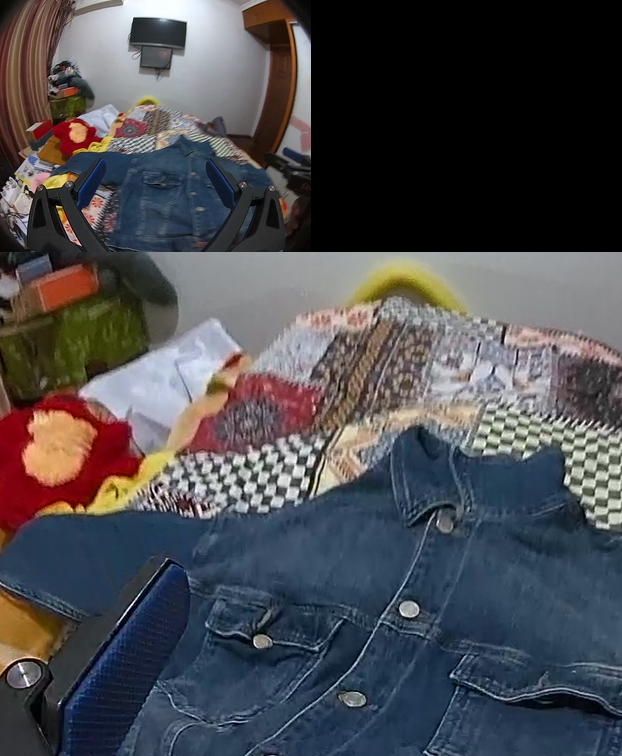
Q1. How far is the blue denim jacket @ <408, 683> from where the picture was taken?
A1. 378 millimetres

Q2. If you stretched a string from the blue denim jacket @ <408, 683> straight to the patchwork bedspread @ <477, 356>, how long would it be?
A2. 630 millimetres

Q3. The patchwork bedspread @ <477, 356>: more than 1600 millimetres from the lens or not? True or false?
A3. false

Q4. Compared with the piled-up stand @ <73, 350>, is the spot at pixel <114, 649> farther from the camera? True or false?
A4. false

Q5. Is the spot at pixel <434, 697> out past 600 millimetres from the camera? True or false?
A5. false

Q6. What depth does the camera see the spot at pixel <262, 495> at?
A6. 650 millimetres

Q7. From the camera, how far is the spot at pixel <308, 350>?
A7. 906 millimetres

